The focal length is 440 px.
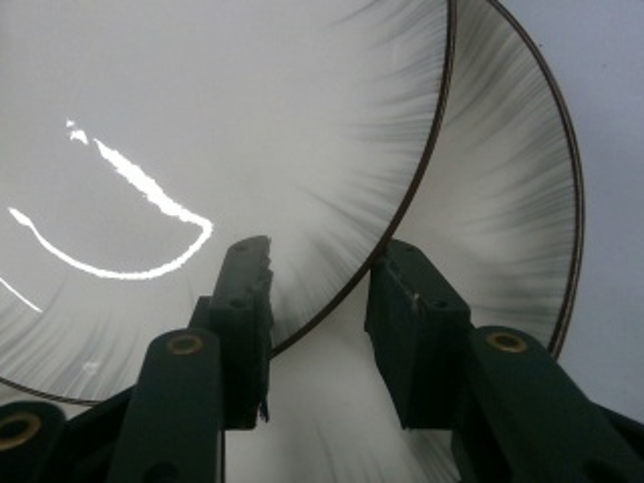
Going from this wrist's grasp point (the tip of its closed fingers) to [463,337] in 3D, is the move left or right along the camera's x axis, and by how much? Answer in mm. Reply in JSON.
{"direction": "right", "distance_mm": 24}

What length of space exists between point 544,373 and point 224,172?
98 millimetres

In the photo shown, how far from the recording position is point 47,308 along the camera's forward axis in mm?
147

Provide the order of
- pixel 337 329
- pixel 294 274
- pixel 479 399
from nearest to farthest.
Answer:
pixel 479 399 → pixel 294 274 → pixel 337 329

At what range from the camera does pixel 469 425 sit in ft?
0.222

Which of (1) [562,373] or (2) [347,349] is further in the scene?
(2) [347,349]

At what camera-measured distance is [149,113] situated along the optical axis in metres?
0.136

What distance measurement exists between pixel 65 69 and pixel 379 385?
0.463 ft

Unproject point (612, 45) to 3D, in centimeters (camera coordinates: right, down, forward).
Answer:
(8.7, -5.9, 14.1)

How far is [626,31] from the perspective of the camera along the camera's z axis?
14.1cm

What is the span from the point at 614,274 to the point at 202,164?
4.67 inches

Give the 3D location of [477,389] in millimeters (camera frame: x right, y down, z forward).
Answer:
(22, 21, 63)

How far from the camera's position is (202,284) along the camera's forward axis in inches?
5.26

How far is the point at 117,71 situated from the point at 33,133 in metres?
0.045

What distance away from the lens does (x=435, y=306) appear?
2.81 inches

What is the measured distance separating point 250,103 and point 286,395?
0.284ft

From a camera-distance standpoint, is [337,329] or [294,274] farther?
[337,329]

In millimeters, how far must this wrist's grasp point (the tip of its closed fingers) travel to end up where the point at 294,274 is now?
6

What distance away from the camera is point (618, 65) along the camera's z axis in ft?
0.453

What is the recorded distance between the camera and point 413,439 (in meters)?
0.119

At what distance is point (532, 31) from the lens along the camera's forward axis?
14.9 cm

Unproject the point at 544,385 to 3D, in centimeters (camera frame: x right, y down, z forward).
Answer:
(2.9, 1.9, 6.1)

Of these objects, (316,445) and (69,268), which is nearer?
(316,445)

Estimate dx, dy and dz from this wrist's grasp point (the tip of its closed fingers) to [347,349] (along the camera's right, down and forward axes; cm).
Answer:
(0.9, 2.5, 1.9)

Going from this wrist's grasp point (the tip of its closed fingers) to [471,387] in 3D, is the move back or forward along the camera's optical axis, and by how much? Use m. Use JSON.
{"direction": "back", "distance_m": 0.044}

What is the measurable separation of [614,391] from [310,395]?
77 millimetres

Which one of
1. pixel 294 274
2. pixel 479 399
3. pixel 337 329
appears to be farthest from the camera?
pixel 337 329
